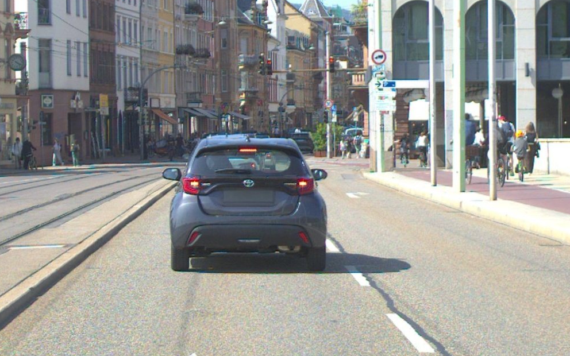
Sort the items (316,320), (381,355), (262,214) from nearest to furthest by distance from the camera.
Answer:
(381,355), (316,320), (262,214)

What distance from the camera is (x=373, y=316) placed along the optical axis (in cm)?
1660

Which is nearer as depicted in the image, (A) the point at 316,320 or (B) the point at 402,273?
(A) the point at 316,320

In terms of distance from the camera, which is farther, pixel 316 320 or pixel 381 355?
pixel 316 320

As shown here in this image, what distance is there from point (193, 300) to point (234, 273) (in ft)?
11.5

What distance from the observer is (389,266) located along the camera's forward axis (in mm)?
22686

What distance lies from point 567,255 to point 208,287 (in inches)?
278

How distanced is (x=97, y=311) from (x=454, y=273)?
5.91 m

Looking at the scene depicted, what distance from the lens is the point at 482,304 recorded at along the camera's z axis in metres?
18.0

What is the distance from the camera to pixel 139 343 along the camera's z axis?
14459 millimetres

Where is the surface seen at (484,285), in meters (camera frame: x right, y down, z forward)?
(2.02, 1.08, 20.00)

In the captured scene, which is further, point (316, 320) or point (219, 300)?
point (219, 300)

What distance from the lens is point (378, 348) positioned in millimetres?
14193

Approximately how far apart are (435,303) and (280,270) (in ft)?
14.3

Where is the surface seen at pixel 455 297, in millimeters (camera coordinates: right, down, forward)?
(1619, 1122, 18670)

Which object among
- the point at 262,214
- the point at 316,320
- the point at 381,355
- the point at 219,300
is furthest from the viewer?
the point at 262,214

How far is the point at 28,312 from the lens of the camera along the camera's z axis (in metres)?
16.6

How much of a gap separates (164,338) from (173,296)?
357 cm

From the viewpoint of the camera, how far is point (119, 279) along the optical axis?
67.4 feet

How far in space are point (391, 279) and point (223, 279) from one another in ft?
5.82

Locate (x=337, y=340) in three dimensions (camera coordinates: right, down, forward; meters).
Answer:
(0.39, 1.21, 14.77)

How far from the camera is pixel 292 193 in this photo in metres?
21.4

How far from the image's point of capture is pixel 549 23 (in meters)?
78.6
